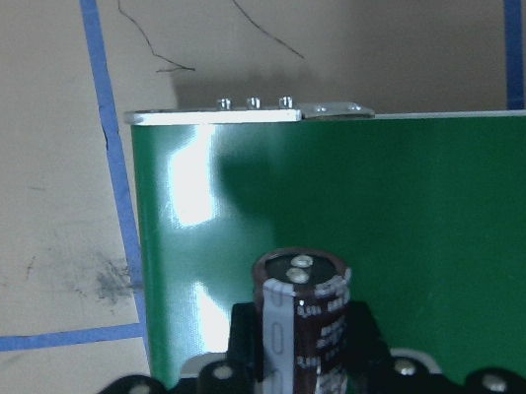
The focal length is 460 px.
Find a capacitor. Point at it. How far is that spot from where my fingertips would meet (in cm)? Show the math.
Where the fingertips would meet: at (298, 330), depth ≈ 16.0 cm
Capacitor: at (301, 283), depth ≈ 13.2 cm
Forward = object depth - fingertip depth = 13.2 - 16.0 = -2.8 cm
Right of the fingertips ≈ -0.1 cm
Down from the fingertips ≈ -2.4 cm
Total distance = sqrt(forward^2 + right^2 + down^2) = sqrt((-2.8)^2 + (-0.1)^2 + (-2.4)^2) = 3.7 cm
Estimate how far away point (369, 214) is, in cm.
21.3
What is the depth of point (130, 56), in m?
0.274
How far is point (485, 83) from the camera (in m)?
0.269
